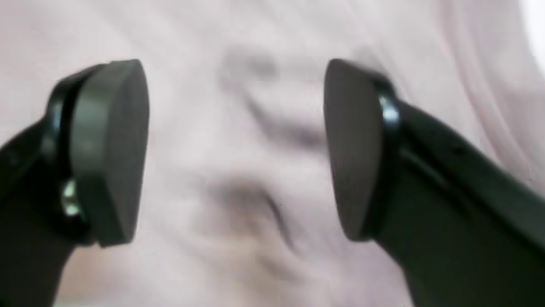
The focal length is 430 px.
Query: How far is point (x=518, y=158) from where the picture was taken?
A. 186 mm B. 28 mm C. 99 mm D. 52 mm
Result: A
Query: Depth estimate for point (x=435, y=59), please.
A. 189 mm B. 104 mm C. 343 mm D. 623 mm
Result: A
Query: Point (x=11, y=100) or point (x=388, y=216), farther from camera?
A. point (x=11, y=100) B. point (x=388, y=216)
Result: A
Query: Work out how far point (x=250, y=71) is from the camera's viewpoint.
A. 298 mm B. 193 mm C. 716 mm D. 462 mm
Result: B
